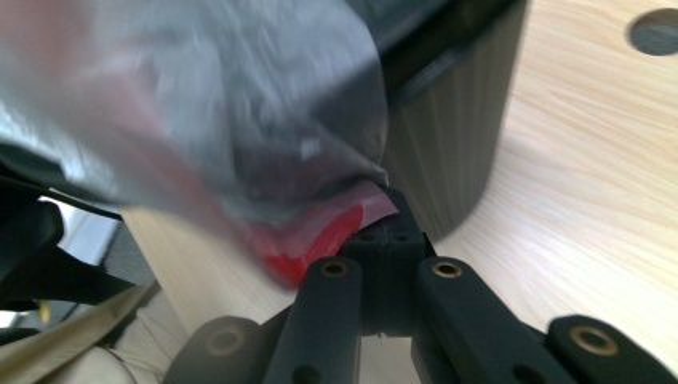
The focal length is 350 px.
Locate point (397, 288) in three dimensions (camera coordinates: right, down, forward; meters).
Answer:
(0.014, 0.023, 0.084)

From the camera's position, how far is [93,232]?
147.4cm

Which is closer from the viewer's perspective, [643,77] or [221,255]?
[643,77]

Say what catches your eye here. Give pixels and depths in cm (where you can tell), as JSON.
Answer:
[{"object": "bag", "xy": [240, 120]}, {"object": "bin wall", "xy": [448, 120], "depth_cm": 16.0}]

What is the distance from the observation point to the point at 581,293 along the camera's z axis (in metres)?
0.261

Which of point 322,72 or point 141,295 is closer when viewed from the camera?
point 322,72

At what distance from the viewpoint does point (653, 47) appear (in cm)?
30.1

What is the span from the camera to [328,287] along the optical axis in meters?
0.067

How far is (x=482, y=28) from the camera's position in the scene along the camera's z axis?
12.9 centimetres

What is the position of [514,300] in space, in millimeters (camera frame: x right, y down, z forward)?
(140, 87, 276)

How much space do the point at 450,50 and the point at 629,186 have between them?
24.2 centimetres

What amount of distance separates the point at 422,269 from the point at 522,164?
0.912 ft

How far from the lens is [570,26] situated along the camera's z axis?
13.11 inches

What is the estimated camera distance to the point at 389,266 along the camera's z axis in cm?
8.4

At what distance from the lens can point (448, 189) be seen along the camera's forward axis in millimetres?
222

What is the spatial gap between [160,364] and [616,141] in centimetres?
56.3

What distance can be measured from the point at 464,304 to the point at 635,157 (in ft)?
1.014

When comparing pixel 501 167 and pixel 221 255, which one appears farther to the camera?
pixel 221 255
